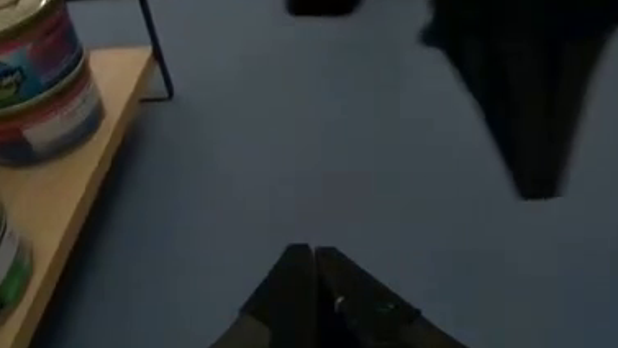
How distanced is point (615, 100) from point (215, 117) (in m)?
0.28

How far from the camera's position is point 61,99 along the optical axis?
29.1cm

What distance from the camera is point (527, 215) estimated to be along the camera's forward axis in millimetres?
304

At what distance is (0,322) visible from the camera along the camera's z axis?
225mm

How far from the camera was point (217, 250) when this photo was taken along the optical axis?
305 mm

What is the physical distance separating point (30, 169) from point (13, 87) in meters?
0.06

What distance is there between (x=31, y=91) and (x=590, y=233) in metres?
0.31

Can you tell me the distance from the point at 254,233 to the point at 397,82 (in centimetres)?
17.1

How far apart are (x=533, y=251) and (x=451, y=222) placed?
0.145 feet

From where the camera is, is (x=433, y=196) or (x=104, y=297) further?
(x=433, y=196)

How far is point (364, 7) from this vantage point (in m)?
0.49

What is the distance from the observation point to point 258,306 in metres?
0.08

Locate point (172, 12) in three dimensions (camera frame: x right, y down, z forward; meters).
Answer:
(-0.138, -0.163, 0.530)

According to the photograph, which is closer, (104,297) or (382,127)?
(104,297)

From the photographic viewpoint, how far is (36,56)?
0.27 meters

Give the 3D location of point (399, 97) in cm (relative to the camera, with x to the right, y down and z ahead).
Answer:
(6.5, -5.5, 39.2)

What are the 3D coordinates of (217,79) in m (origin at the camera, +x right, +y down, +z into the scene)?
(-0.076, -0.077, 0.432)

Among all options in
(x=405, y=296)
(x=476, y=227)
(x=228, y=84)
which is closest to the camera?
(x=405, y=296)

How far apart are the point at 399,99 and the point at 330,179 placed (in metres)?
0.09

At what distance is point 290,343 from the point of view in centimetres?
6.6

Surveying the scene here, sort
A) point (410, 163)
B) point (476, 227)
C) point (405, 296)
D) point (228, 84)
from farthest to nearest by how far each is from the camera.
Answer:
point (228, 84) > point (410, 163) > point (476, 227) > point (405, 296)

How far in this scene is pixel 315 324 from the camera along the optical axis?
7.3 centimetres

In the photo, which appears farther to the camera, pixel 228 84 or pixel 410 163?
pixel 228 84
